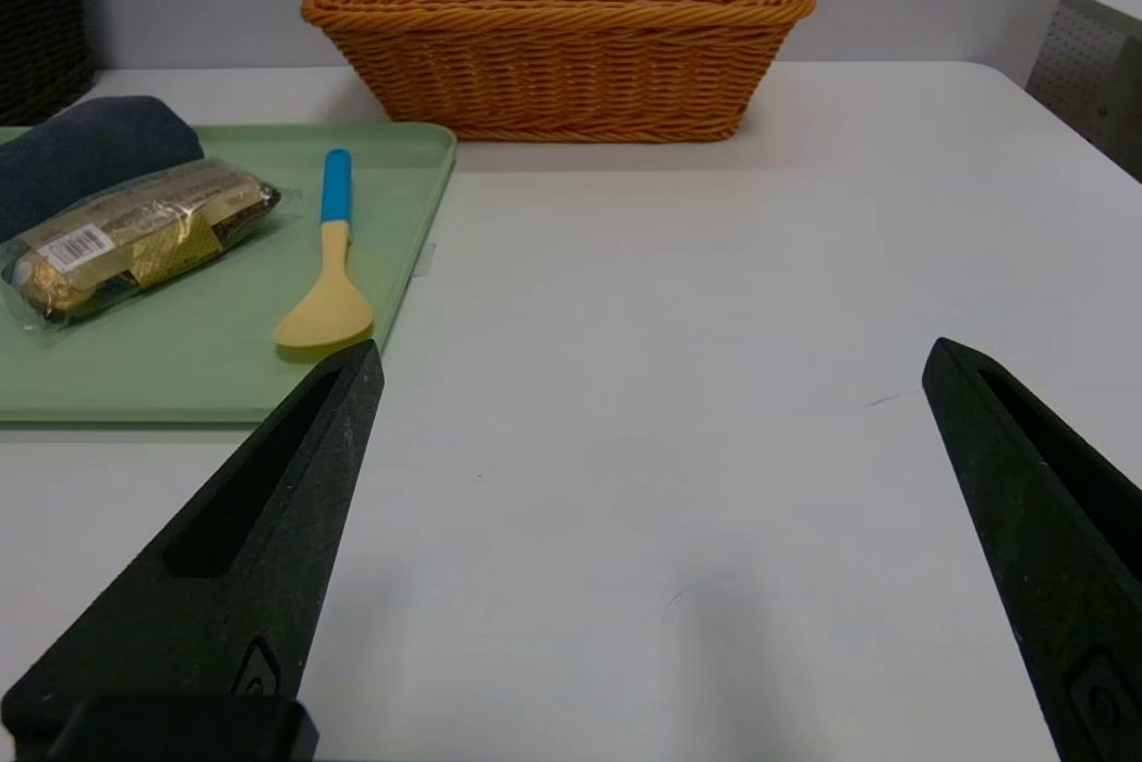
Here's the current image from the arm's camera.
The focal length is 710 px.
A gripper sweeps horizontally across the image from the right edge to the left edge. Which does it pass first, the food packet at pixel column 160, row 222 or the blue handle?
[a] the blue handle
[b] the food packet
a

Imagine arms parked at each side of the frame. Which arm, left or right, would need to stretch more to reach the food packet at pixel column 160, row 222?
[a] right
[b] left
a

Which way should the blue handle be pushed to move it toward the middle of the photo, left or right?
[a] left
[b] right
b

